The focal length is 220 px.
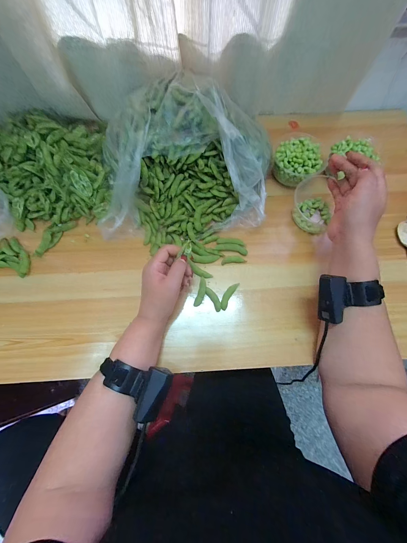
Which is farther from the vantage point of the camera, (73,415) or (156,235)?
(156,235)

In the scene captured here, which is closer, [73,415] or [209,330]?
[73,415]

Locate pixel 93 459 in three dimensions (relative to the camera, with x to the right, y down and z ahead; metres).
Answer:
(-0.130, 0.223, 0.259)

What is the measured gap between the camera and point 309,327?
15.51 inches

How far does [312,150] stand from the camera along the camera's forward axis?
45.2cm

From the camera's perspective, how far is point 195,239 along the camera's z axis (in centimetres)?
43.4

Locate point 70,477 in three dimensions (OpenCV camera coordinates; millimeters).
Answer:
(-151, 233, 247)

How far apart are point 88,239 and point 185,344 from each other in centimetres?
28.8

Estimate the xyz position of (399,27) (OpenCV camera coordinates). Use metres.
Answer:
(0.371, -0.460, 0.412)

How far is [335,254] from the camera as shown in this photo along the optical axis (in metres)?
0.36

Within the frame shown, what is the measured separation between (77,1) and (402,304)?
0.82 metres

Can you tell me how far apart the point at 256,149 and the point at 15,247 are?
0.51 metres

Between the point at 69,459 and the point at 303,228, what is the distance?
51.6cm

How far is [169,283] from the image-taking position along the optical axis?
337mm

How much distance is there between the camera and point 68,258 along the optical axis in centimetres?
43.3

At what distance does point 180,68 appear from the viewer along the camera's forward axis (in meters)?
0.45

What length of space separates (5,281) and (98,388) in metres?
0.31

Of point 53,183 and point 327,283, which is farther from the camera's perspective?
point 53,183

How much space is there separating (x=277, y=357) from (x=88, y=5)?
0.70 metres

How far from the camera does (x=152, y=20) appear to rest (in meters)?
0.38

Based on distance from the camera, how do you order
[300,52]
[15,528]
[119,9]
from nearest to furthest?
[15,528]
[119,9]
[300,52]

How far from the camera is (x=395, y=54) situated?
46.1 centimetres

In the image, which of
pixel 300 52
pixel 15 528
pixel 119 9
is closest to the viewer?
pixel 15 528
